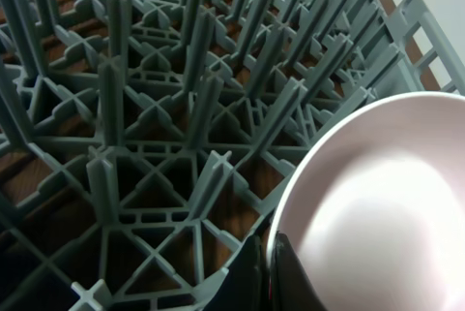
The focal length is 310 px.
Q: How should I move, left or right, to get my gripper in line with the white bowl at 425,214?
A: right
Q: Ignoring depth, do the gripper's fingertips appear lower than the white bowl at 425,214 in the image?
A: yes
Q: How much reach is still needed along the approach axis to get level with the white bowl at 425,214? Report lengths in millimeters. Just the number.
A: 43
